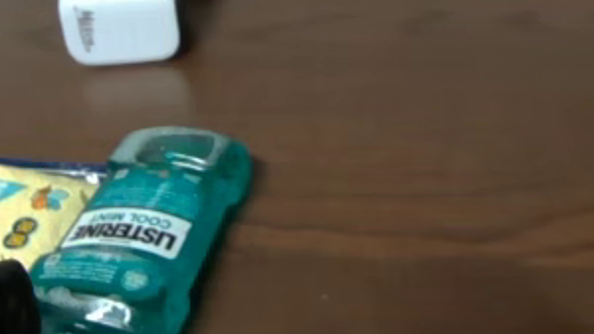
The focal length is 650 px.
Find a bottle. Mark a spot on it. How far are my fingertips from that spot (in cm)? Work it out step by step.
Where the fingertips would meet: at (341, 308), depth ≈ 9.5 cm
Bottle: at (113, 283), depth ≈ 26.2 cm
Ahead = object depth - fingertip depth = 26.2 - 9.5 = 16.7 cm
Right of the fingertips ≈ -9.3 cm
Down from the fingertips ≈ 5.2 cm
Distance = √(ahead² + right² + down²) = √(16.7² + (-9.3)² + 5.2²) = 19.8 cm
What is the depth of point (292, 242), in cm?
33.6
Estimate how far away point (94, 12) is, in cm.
47.9
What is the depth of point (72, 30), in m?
0.489
